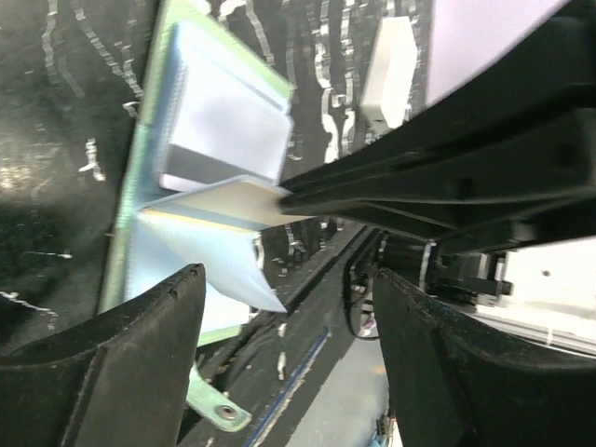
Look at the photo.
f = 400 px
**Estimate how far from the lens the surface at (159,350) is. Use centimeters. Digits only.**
9.9

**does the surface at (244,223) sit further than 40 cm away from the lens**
No

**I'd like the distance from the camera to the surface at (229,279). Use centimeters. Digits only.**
20.7

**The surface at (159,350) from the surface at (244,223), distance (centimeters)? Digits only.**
11.6

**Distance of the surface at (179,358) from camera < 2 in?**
No

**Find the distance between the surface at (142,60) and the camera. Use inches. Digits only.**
6.4

